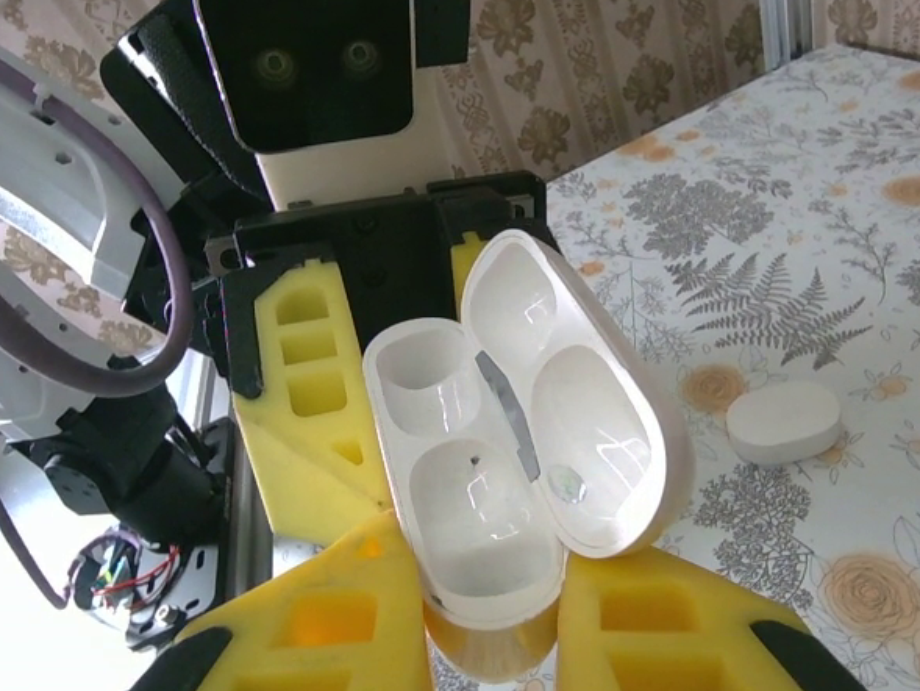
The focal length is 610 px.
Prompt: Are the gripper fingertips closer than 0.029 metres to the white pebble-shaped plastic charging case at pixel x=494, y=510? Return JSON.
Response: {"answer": true}

